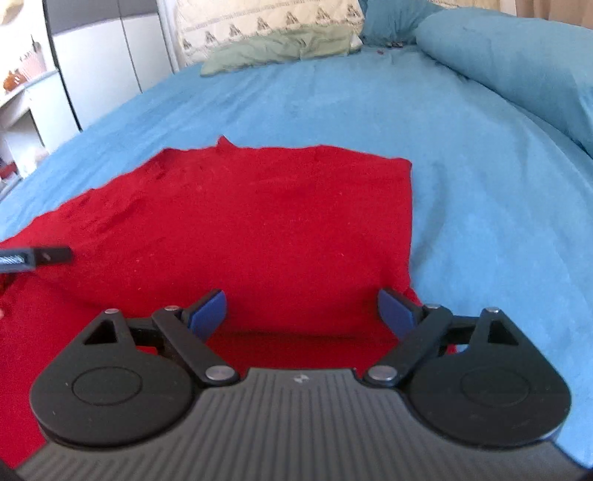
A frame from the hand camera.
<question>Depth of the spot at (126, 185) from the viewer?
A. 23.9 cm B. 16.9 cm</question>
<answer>A. 23.9 cm</answer>
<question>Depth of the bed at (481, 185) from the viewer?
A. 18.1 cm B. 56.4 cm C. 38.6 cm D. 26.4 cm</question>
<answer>A. 18.1 cm</answer>
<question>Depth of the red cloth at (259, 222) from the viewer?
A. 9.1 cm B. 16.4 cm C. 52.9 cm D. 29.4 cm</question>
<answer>B. 16.4 cm</answer>
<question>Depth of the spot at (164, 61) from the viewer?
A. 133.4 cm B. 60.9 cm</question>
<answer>A. 133.4 cm</answer>
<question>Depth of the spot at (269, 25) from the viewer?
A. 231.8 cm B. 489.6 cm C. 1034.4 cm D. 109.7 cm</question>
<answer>D. 109.7 cm</answer>
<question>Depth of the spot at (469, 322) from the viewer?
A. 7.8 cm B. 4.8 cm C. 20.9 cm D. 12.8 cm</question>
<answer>A. 7.8 cm</answer>
